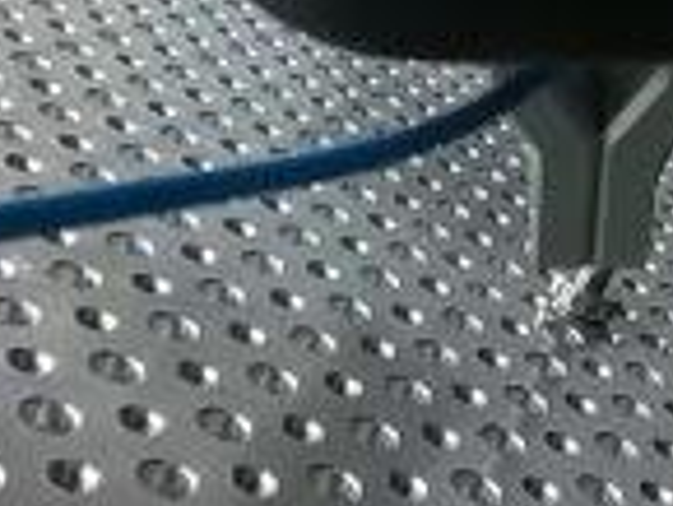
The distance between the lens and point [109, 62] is 35.7 cm.
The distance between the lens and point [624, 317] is 33.9 cm.
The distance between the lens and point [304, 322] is 27.1 cm.
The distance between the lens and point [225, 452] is 22.3 cm.
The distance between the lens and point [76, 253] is 26.2 cm.
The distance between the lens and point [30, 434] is 21.0 cm.
